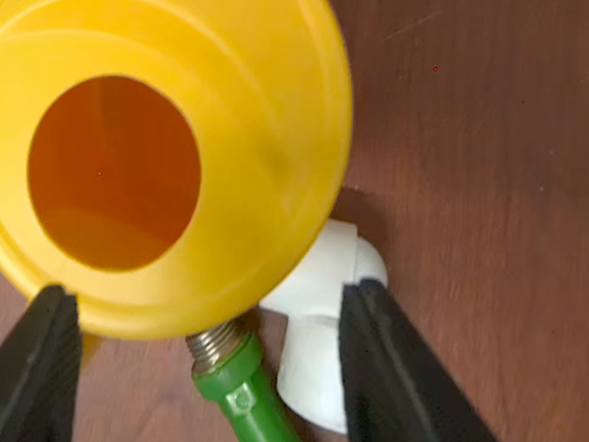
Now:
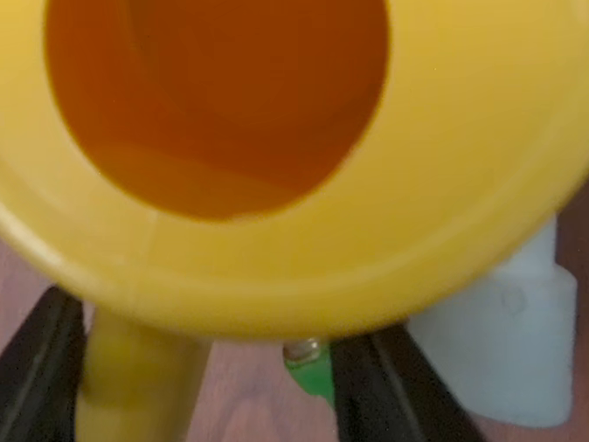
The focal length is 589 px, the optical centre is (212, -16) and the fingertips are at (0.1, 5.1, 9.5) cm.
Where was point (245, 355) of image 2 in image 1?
[166, 368]
